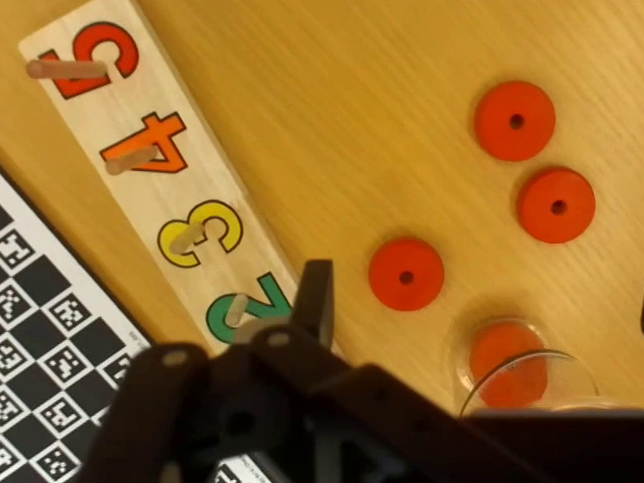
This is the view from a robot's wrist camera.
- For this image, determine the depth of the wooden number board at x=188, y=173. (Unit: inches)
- Approx. 11 inches
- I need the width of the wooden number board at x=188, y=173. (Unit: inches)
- Approx. 2 inches
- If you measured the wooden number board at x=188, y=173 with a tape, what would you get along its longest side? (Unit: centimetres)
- Approx. 16 centimetres
